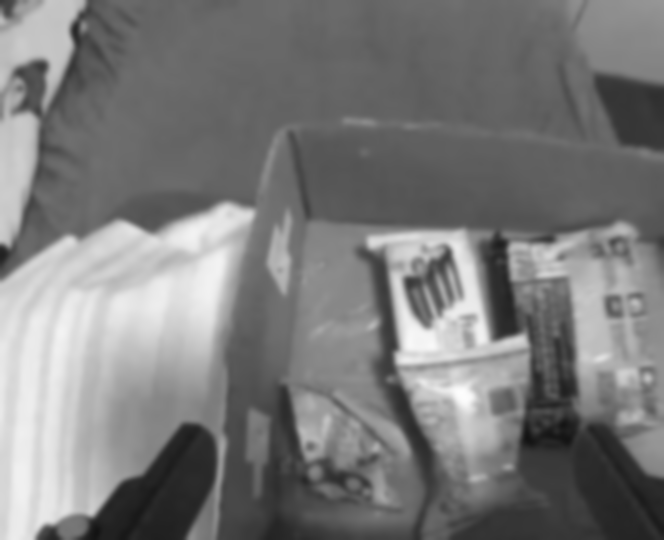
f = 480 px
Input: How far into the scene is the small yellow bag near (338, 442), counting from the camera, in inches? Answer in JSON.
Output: {"result_in": 10.3}
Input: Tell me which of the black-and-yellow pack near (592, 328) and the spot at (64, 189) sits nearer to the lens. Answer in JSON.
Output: {"result": "black-and-yellow pack near (592, 328)"}
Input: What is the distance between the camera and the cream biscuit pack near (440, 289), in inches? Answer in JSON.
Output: {"result_in": 12.0}
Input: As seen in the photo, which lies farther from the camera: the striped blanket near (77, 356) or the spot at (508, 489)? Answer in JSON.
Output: {"result": "striped blanket near (77, 356)"}
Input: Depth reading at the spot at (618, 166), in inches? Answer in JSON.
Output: {"result_in": 10.7}
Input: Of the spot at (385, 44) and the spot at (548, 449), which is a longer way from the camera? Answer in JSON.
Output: {"result": "spot at (385, 44)"}
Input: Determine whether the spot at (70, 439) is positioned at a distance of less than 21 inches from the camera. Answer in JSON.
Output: {"result": true}
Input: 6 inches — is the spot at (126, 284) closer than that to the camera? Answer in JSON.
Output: {"result": false}
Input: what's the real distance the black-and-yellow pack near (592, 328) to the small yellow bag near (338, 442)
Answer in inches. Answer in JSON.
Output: {"result_in": 6.9}
